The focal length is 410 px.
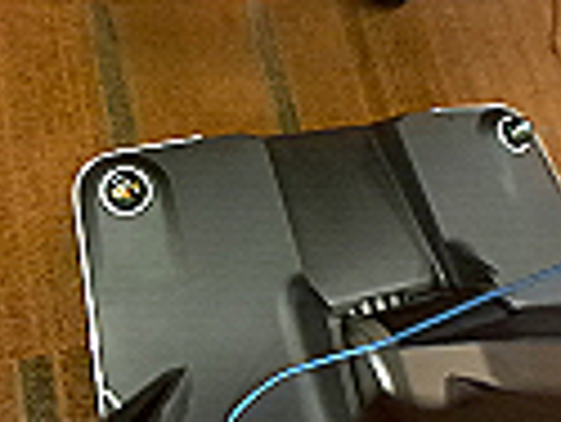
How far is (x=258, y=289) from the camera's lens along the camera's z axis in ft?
1.442

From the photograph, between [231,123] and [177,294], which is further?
[231,123]

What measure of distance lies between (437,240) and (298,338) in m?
0.218

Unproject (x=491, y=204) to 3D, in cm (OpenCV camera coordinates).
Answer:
(27.3, -0.9, 55.1)

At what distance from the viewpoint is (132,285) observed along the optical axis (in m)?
0.412

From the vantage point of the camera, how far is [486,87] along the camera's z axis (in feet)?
3.355

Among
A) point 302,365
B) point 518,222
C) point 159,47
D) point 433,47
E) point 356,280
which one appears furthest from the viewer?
point 433,47

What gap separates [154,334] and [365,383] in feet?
0.681

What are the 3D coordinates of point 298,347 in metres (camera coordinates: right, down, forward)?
(0.018, 0.143, 0.429)

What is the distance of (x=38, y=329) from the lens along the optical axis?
618mm

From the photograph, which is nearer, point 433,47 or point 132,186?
point 132,186

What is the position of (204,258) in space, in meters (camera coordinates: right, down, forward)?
(-0.083, 0.051, 0.437)

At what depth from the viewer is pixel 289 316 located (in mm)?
437

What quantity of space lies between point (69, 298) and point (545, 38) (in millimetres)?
1290

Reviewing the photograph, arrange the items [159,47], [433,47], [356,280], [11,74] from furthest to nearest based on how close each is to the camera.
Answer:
1. [433,47]
2. [159,47]
3. [11,74]
4. [356,280]

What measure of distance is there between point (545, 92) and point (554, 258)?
0.711 m

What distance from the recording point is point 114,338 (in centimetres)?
39.2

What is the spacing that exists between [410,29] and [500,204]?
23.91 inches

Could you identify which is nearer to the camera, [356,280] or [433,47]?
[356,280]

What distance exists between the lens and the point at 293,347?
1.404ft

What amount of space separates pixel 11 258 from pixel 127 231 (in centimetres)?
34.4

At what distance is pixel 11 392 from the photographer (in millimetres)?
590

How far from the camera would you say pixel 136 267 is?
418 mm
